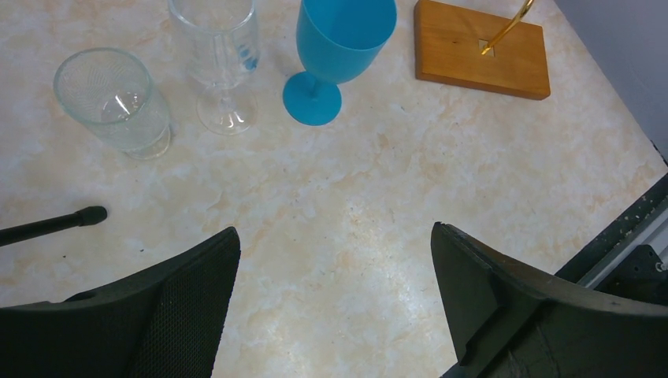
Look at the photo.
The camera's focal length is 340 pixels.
Operator: Is the point at column 365, row 91 farther from the camera than the point at column 94, row 157, or is it the other way around? Tell me briefly.
Robot: That would be the point at column 365, row 91.
Operator: Is the point at column 317, row 22 farther from the camera than the point at column 374, row 236, or is it the other way around? Tell me briefly.
Robot: That would be the point at column 374, row 236.
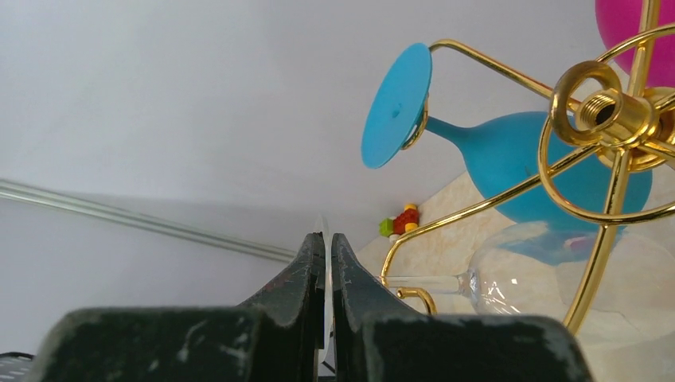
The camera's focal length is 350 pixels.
Operator: Is the point at column 376, row 309 farther from the camera than the point at column 91, row 95, or is it the other way around? Tell me briefly.
Robot: That would be the point at column 91, row 95.
Operator: Is the point at column 189, row 76 farther from the camera than the point at column 333, row 254, or is it the other way around? Tell me briefly.
Robot: That would be the point at column 189, row 76.
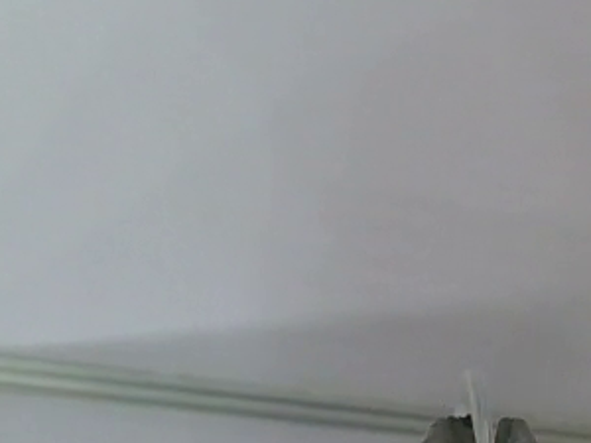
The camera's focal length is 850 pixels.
Operator: Is the point at column 48, row 388 farther from the camera than the point at column 320, row 152, or is it the other way around? Tell me briefly.
Robot: That would be the point at column 48, row 388.
